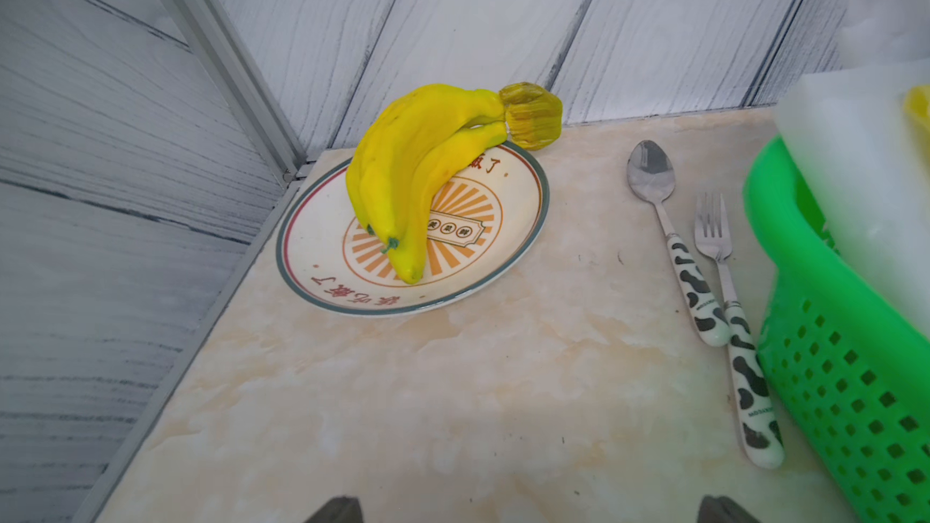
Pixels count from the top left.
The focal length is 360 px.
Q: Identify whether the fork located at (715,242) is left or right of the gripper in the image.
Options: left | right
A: right
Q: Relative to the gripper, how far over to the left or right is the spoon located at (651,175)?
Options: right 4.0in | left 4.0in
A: right 4.0in
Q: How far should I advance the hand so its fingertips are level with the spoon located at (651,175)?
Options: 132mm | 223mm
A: 223mm
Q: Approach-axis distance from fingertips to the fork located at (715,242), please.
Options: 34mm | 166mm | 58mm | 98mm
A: 166mm
